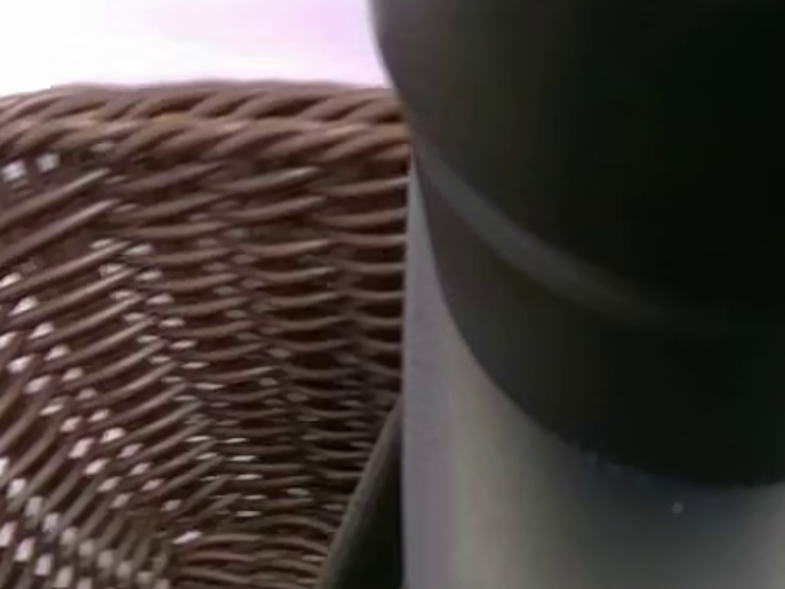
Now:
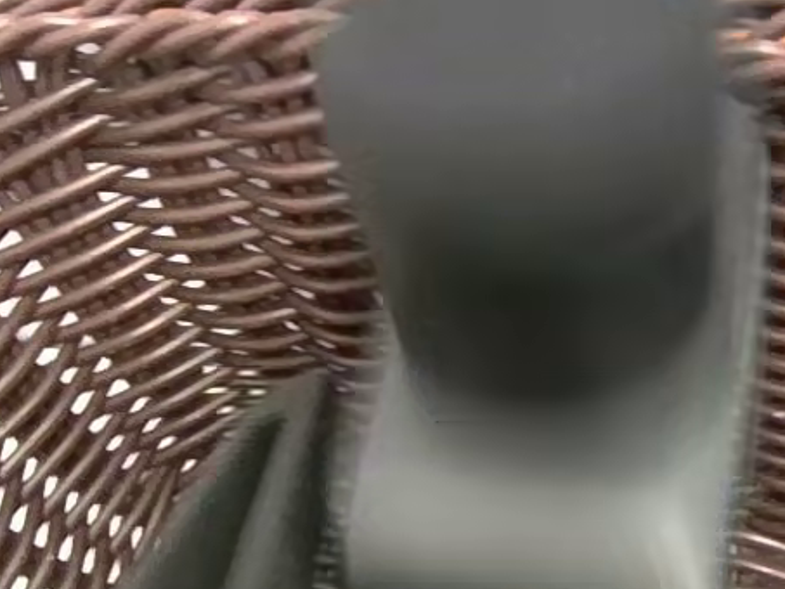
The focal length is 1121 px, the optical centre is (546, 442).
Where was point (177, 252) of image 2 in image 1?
[170, 316]
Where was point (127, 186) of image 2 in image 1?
[129, 260]
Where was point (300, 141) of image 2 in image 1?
[283, 224]
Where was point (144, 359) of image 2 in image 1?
[136, 410]
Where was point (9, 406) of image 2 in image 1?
[18, 450]
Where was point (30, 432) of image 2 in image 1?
[35, 473]
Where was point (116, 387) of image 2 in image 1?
[110, 435]
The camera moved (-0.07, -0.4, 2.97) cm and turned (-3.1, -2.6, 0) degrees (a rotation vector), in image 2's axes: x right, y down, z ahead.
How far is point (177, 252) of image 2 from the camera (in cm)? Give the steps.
In image 1: (170, 316)
Lens distortion: small
With the camera's turn undone = (170, 316) rotated by (3.1, 2.6, 0) degrees = (223, 256)
Shift in x = 223 - 177 = 46 px
Pixels from centre = 223 - 546 = -323 px
Depth = (focal length * move right - pixels from centre * move ahead) / shift = (1121 * (-0.07) - (-323) * 2.97) / 46 = (-78.47 - (-959.31)) / 46 = 880.84 / 46 = 19.1 cm
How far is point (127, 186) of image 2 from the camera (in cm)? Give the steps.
In image 1: (129, 260)
Lens distortion: small
With the camera's turn undone = (129, 260) rotated by (3.1, 2.6, 0) degrees = (182, 201)
Shift in x = 182 - 127 = 55 px
Pixels from centre = 182 - 546 = -364 px
Depth = (focal length * move right - pixels from centre * move ahead) / shift = (1121 * (-0.07) - (-364) * 2.97) / 55 = (-78.47 - (-1081.08)) / 55 = 1002.61 / 55 = 18.2 cm
